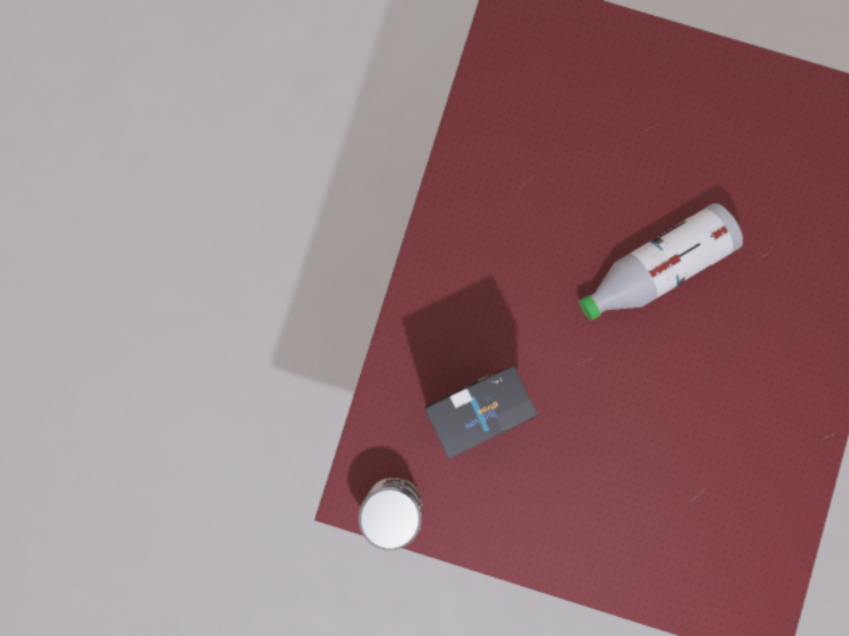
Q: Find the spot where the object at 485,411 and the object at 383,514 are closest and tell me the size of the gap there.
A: 66 millimeters
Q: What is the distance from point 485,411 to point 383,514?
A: 195 millimeters
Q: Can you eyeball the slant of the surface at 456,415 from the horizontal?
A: 0°
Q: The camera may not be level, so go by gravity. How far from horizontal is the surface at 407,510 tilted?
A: 2°
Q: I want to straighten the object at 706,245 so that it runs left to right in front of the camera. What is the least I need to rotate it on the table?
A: 31°
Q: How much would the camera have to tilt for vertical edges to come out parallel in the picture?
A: 85°
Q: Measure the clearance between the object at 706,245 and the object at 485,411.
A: 134 millimeters
